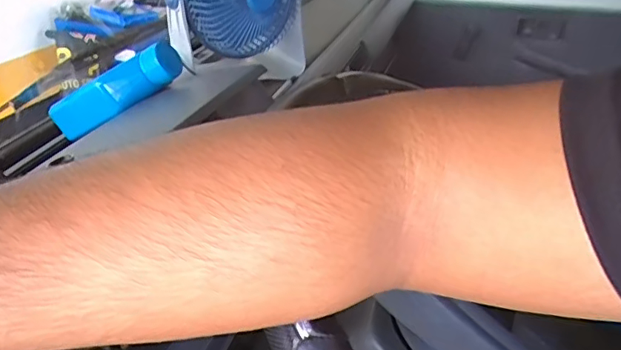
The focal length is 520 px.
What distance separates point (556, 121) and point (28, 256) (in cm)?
19.3

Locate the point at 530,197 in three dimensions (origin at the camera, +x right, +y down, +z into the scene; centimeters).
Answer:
(7.9, 0.8, 18.8)

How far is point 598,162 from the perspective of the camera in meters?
0.176

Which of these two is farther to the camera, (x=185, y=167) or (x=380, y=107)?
(x=380, y=107)

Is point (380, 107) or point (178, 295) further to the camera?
point (380, 107)

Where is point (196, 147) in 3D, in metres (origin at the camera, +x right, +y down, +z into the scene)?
(-0.043, -0.011, 0.198)

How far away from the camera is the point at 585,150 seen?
18.1cm

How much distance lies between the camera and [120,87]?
0.539m

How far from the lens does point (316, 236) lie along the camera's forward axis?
188 millimetres

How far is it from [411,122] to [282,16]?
1.849ft

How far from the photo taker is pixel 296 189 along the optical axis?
186 millimetres

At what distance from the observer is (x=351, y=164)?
0.193 meters

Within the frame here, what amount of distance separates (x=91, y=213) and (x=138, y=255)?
0.023 meters

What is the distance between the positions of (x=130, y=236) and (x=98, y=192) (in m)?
0.022

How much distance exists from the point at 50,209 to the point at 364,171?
0.113 meters

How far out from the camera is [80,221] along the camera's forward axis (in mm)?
183

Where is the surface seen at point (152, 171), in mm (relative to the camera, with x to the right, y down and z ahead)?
(-58, -1, 191)

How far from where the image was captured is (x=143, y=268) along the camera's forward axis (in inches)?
7.14

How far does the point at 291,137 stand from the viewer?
19.5 centimetres

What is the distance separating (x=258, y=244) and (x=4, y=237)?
0.286ft

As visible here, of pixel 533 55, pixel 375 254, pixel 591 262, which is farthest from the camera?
pixel 533 55

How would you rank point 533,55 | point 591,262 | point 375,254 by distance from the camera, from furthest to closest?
1. point 533,55
2. point 375,254
3. point 591,262

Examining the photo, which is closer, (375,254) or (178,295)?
(178,295)
